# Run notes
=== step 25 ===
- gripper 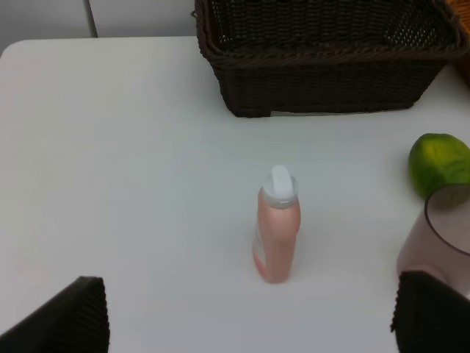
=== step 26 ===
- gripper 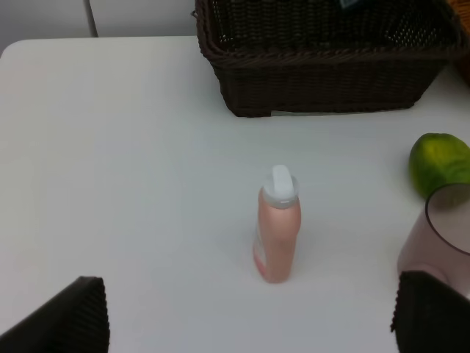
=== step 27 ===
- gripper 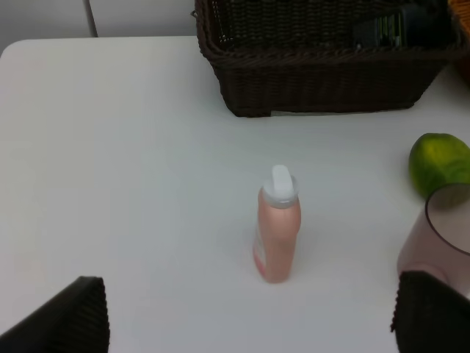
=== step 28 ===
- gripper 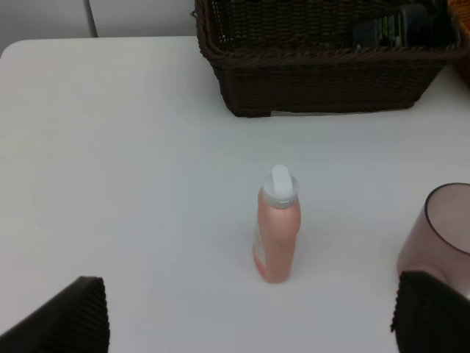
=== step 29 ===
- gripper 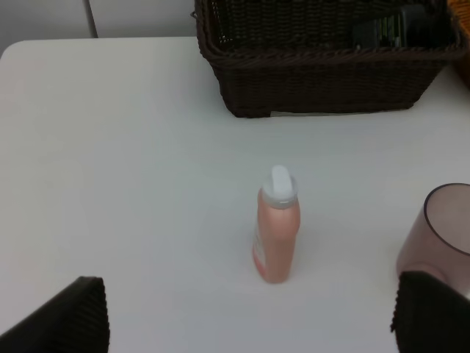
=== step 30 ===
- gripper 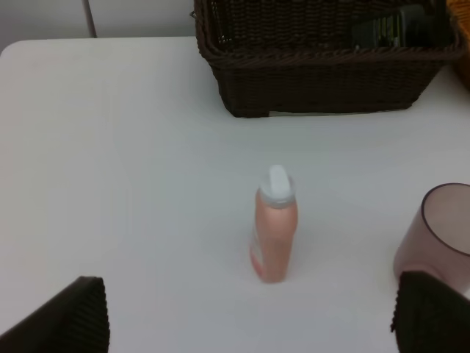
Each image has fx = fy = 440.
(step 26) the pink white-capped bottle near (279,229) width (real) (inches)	1.4
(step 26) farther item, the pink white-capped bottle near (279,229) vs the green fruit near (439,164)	green fruit
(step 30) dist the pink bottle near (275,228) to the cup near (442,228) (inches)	5.7
